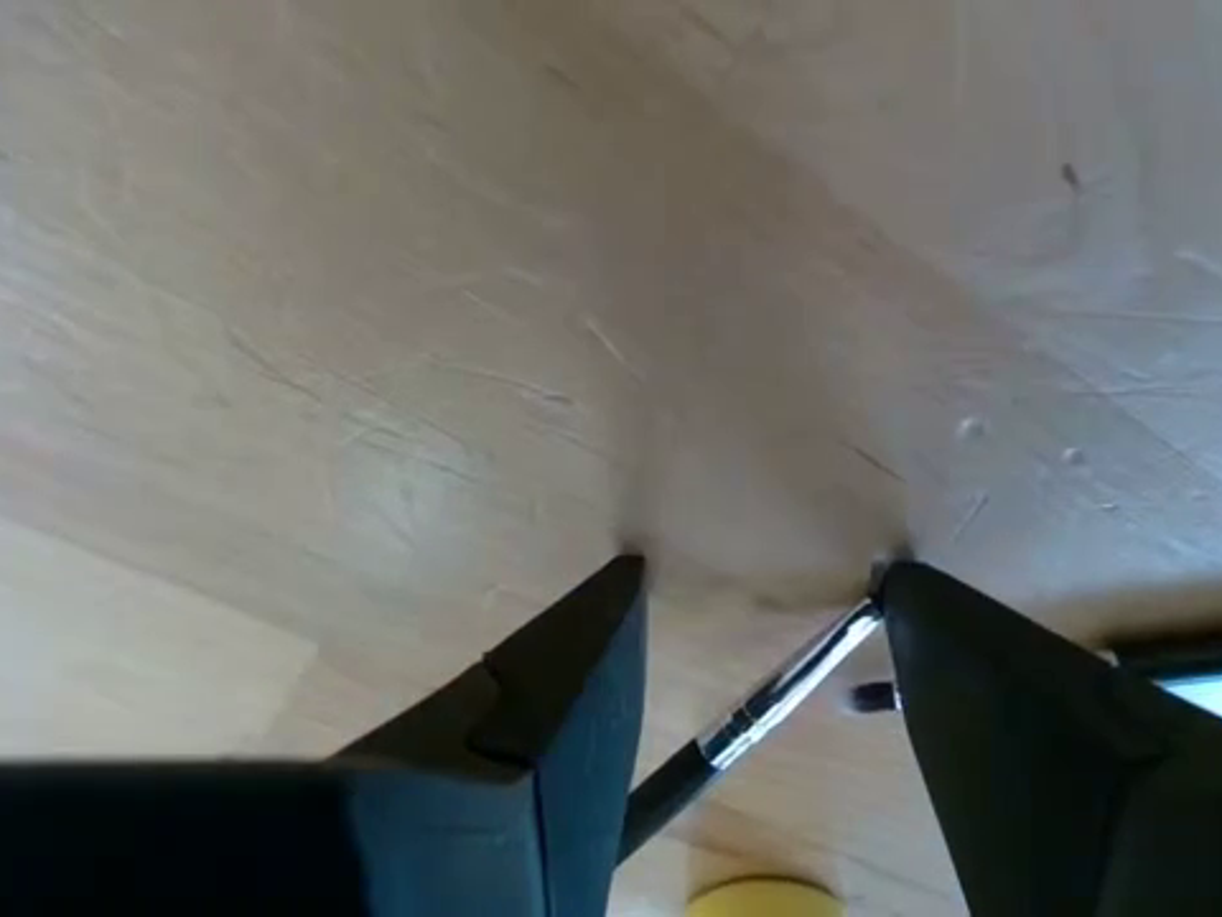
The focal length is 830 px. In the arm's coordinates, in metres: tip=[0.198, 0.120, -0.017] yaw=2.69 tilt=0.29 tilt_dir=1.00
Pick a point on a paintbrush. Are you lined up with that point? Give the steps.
Paintbrush: pixel (757, 709)
Going straight down, the gripper lands at: (781, 592)
Offset right in the image ≈ -0.002 m
Offset up in the image ≈ -0.022 m
Image right, in the arm's axes = (cos(yaw), sin(yaw)) = (cos(2.69), sin(2.69)) = (-0.900, 0.436)
Image up, in the arm's axes = (-sin(yaw), cos(yaw)) = (-0.436, -0.900)
Move = offset right × image right + offset up × image up = -0.002 × (-0.900, 0.436) + (-0.022) × (-0.436, -0.900) = (0.011, 0.019) m
Goal = tip + move = (0.198, 0.120) + (0.011, 0.019) = (0.209, 0.139) m
Length of the move = √(0.011² + 0.019²) = 0.022 m
Lined up (within 0.02 m)? 0.022 ≥ 0.02, so no
